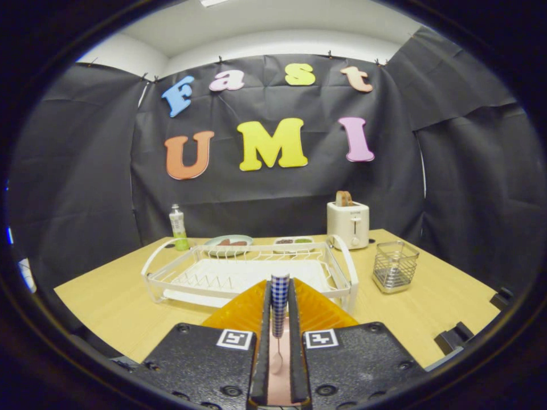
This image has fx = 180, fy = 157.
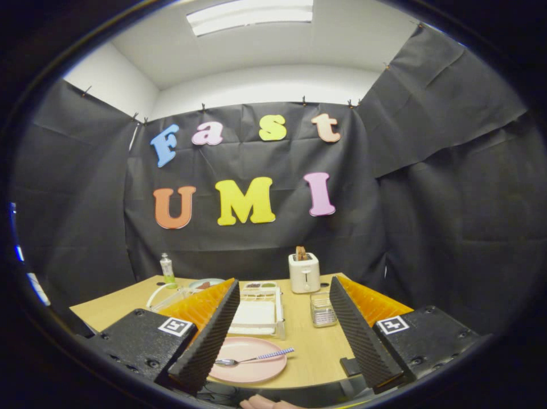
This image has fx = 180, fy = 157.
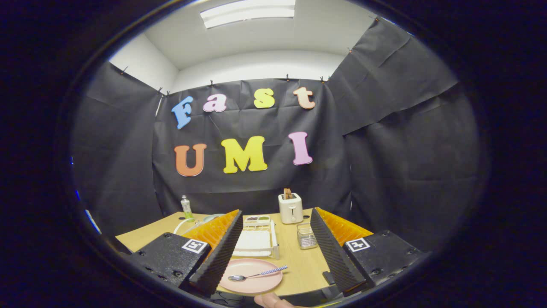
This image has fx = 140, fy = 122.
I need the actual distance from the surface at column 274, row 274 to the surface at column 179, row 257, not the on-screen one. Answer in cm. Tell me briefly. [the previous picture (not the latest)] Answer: 60.3 cm
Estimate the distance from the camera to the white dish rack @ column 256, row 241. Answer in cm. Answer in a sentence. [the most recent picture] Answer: It's about 47.5 cm away.
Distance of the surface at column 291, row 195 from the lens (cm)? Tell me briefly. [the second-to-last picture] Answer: 110.2 cm, roughly.
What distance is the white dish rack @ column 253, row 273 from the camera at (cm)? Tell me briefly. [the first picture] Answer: Estimated at 44.8 cm.
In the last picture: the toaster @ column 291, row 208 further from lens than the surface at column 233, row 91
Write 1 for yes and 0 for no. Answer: 0
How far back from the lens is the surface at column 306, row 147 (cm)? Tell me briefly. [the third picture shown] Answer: Close to 111.1 cm.
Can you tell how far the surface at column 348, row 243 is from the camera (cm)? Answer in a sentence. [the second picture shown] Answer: I'd estimate 104.1 cm.
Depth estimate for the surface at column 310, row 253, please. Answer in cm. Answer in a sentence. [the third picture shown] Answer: Its depth is about 36.8 cm.
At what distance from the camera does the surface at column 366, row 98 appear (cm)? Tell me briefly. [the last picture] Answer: 75.4 cm.
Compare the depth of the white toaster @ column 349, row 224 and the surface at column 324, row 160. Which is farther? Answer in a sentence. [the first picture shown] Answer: The surface at column 324, row 160 is further away.
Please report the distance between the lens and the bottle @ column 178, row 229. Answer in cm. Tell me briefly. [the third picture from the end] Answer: 63.0 cm.
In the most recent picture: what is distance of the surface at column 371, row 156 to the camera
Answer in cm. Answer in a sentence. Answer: That's 80.7 cm.
